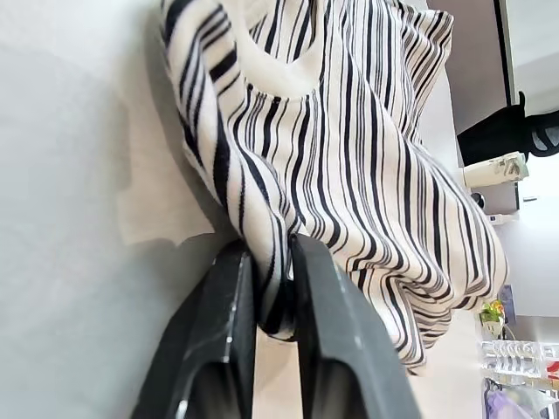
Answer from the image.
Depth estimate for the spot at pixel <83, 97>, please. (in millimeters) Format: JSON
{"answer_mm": 68}
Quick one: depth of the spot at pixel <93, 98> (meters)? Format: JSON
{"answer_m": 0.069}
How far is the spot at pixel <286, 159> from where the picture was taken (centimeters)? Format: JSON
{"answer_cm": 11.6}
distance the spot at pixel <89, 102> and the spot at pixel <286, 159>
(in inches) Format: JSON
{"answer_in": 2.8}
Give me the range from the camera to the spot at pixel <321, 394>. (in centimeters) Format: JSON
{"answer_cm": 5.6}
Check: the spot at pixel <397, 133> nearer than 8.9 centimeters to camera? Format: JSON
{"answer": false}
